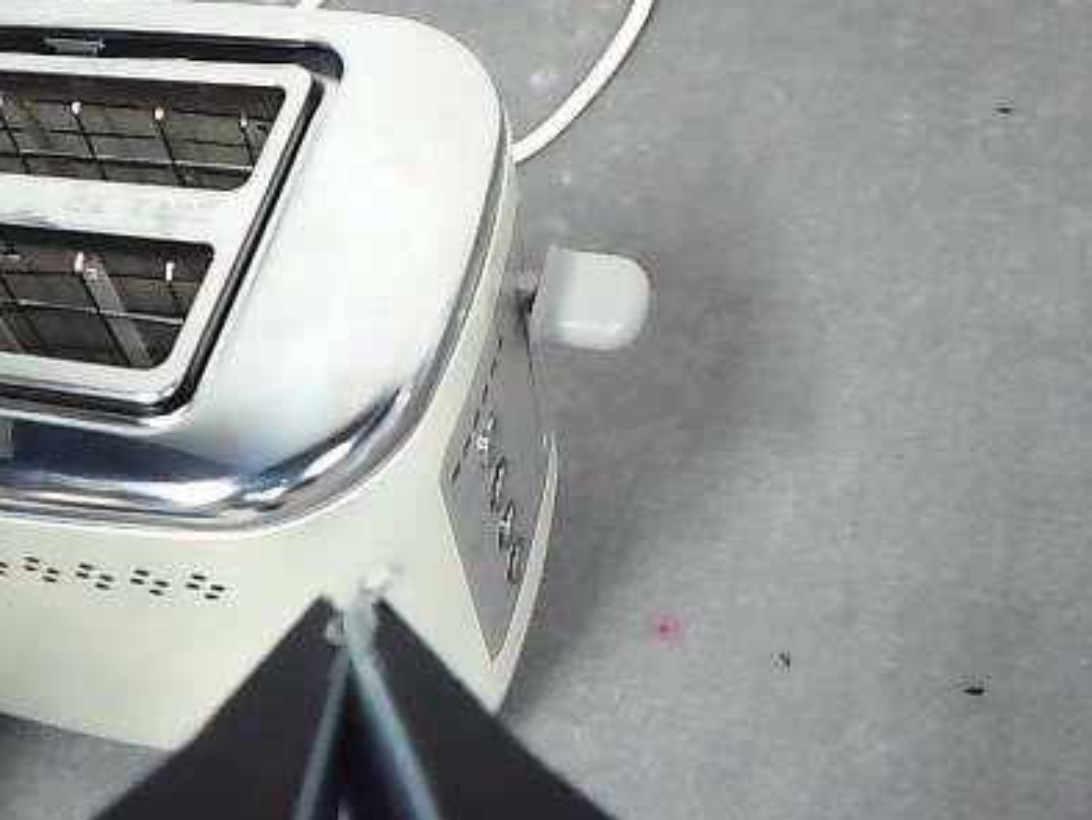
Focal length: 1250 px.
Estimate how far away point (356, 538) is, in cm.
27.0
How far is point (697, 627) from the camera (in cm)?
40.8
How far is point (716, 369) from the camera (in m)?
0.463
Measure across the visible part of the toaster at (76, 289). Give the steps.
Physical size ≈ 22.3 cm
Opposite edges: (59, 723), (88, 1)
Apparent size = √((88 - 59)² + (723 - 1)²) = 723 px
